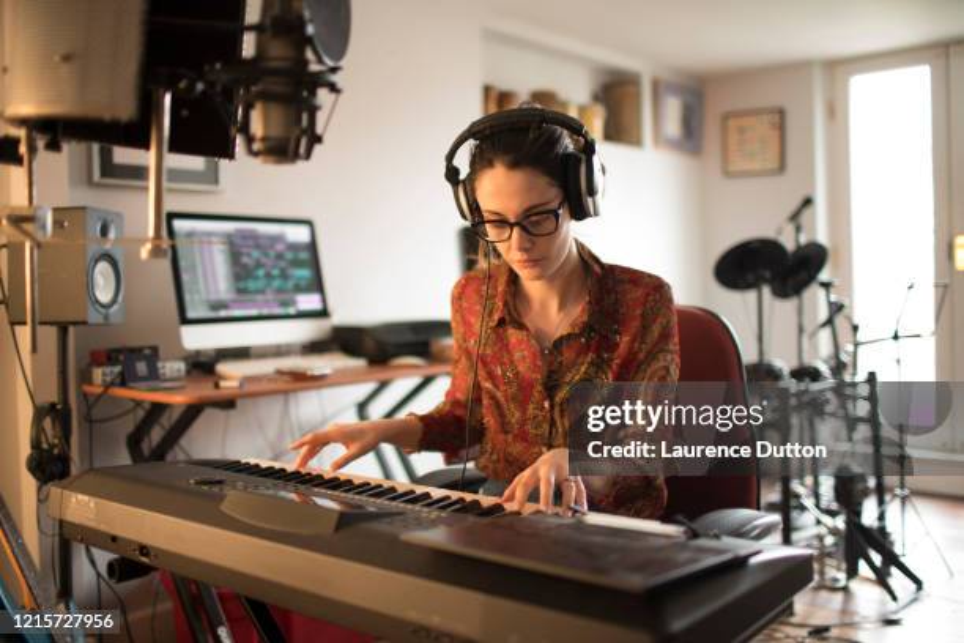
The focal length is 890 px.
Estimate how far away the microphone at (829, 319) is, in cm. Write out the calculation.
Opposite edges: (837, 300), (815, 335)
Physical size across the view ≈ 18.4 cm
Size in pixels = √((837 - 815)² + (335 - 300)²) = 41 px
Distance = focal length · physical size / size in pixels = 890 · 18.4 / 41 = 399.4 cm
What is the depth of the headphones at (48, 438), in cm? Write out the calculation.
Opposite edges: (47, 402), (47, 484)
Physical size across the view ≈ 21.2 cm
Size in pixels = 484 - 402 = 82 px
Distance = focal length · physical size / size in pixels = 890 · 21.2 / 82 = 230.1 cm
